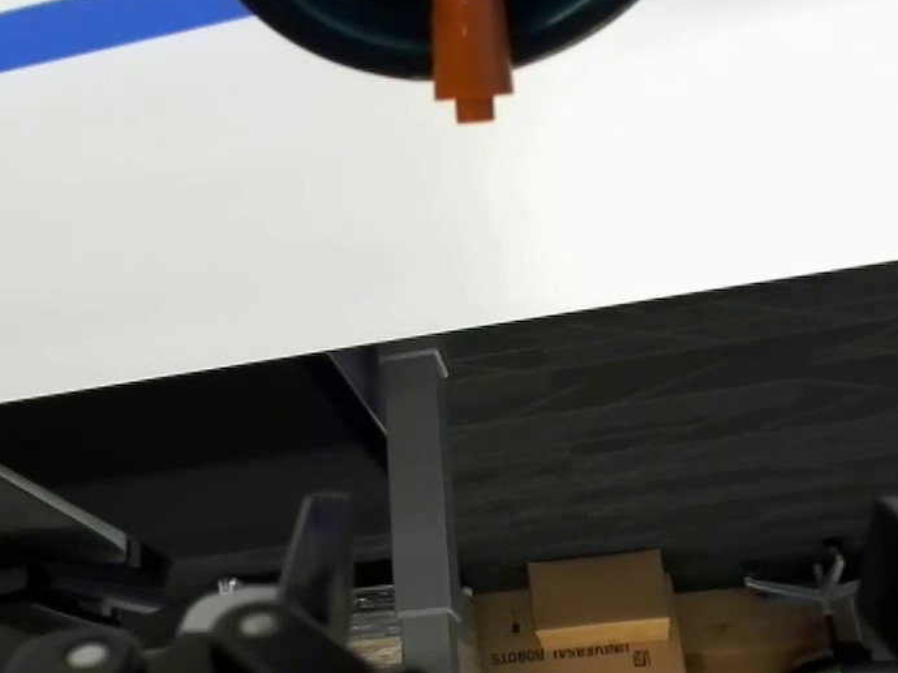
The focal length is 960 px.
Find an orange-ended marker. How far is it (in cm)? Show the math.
Location: (472, 47)
Edges: (432, 37), (507, 33)
Span in pixels = sqrt((507 - 432)^2 + (37 - 33)^2) = 75 px
Physical span: about 1.6 cm
Depth = focal length * physical span / span in pixels = 960 * 1.6 / 75 = 20.5 cm
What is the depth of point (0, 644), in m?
1.488
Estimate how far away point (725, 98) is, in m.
0.371
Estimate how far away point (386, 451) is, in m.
1.128
